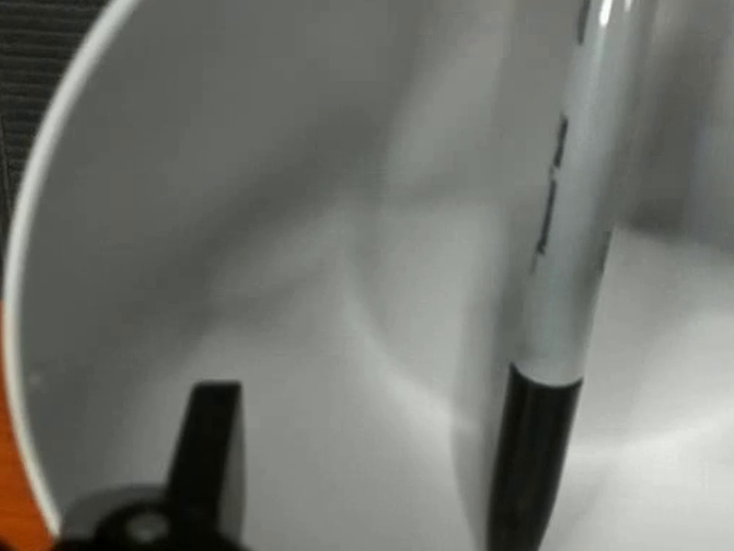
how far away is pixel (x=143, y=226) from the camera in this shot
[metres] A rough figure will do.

0.16 m

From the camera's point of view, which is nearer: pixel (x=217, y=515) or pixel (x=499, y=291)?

Pixel (x=217, y=515)

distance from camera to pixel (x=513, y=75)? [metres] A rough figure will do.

0.19 m

